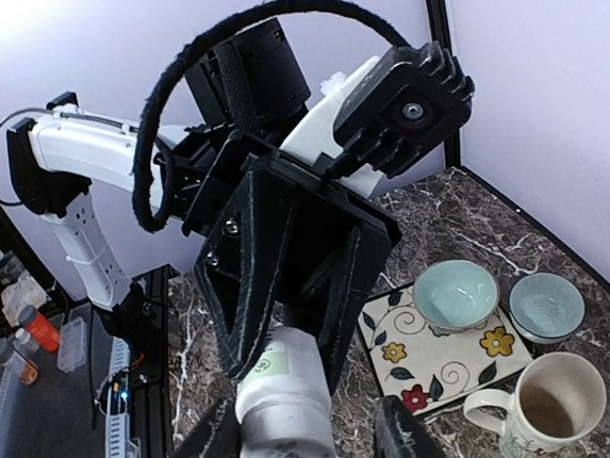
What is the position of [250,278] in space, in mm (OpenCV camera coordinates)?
(-18, 17, 121)

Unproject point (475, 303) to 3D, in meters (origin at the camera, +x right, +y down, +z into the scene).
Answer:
(0.238, 0.103, 0.465)

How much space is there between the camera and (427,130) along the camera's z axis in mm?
128

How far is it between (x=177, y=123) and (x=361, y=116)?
59.2 centimetres

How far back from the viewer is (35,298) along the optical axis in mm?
779

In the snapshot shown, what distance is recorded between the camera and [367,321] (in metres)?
0.530

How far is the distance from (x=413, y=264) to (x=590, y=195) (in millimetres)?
329

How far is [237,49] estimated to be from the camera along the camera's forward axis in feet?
0.637

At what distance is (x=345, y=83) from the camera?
0.147m

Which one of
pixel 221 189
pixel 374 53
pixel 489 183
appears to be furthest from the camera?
pixel 489 183

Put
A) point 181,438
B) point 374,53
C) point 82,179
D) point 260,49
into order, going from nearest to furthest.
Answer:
point 260,49, point 82,179, point 181,438, point 374,53

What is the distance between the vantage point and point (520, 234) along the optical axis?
58.6cm

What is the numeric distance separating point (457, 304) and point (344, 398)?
0.205m

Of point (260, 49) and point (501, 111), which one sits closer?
point (260, 49)

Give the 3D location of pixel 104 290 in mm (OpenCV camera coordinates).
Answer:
(-296, 91, 479)

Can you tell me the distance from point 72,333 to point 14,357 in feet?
0.479

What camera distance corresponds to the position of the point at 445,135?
12.9 centimetres

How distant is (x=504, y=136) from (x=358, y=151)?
635 millimetres

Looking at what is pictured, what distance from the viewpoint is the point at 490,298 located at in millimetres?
441

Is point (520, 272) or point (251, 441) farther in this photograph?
point (520, 272)

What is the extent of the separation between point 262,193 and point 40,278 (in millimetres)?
823

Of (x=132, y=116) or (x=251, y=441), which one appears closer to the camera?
(x=251, y=441)

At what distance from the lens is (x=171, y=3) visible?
51.9 cm
